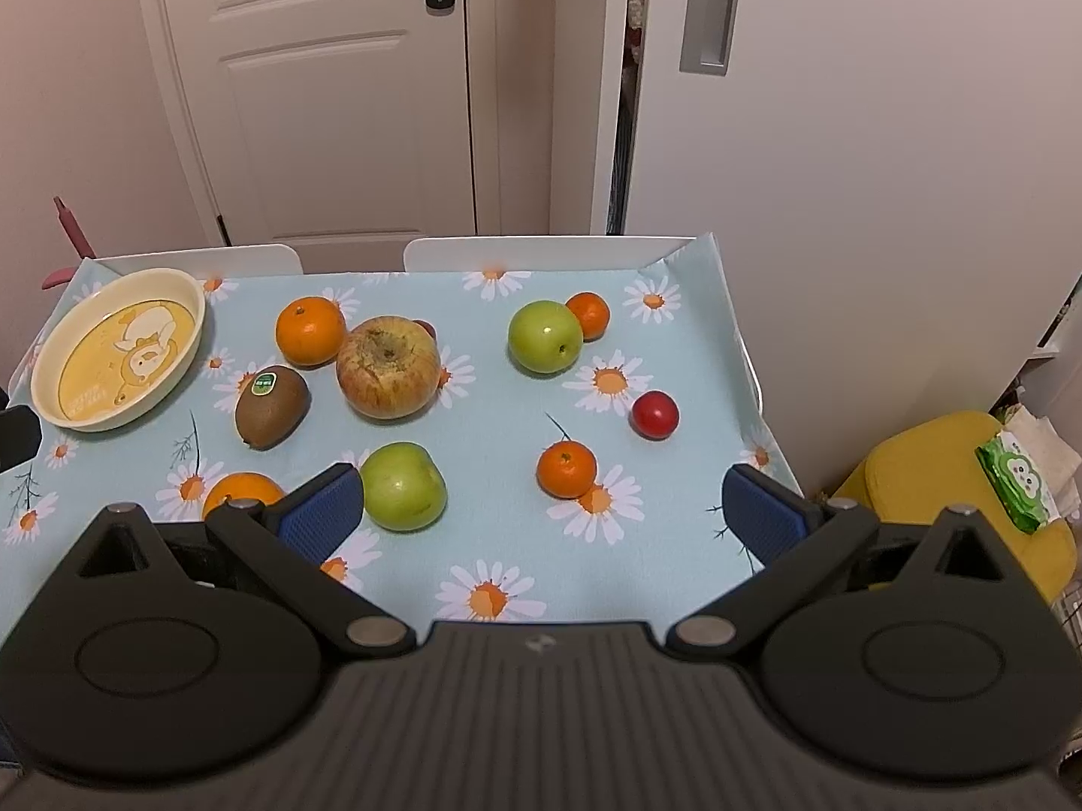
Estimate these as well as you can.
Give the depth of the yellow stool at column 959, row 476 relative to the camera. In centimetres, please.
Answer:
Its depth is about 69.5 cm.
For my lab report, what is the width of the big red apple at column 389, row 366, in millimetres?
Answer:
72 mm, roughly.
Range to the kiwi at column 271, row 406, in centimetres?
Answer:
About 36.4 cm from the camera.
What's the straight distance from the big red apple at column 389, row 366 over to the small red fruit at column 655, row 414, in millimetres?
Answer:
About 183 mm, straight-line.
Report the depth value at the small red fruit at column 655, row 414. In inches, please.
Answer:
14.9 in.
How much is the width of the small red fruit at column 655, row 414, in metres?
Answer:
0.035 m wide.
